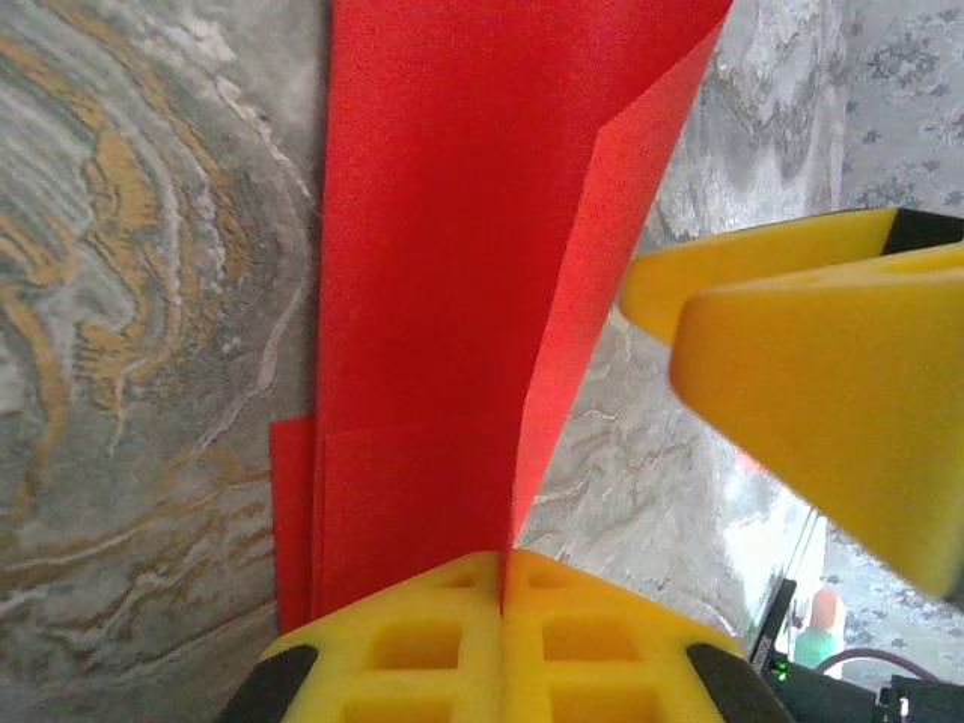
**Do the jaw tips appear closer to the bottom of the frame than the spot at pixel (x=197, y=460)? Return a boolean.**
true

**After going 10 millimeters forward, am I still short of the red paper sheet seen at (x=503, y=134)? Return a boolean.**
true

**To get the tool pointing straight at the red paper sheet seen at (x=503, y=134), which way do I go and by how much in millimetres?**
right by 1; up by 64

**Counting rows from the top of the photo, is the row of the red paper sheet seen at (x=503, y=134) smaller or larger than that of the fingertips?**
smaller

